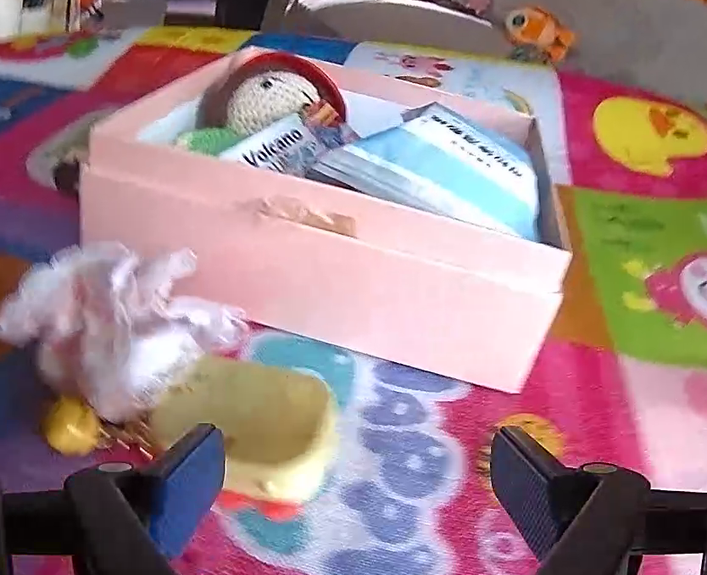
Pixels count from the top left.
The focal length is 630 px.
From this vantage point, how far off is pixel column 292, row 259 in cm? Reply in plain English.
Close to 24.1 cm.
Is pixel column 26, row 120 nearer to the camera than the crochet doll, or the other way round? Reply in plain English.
The crochet doll is nearer the lens.
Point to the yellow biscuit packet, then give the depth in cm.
I'd need a view that shows the yellow biscuit packet, and this one doesn't.
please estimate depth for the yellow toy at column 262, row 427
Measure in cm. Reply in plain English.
About 17.4 cm from the camera.
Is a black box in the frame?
no
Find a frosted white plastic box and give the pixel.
There isn't a frosted white plastic box in this view.
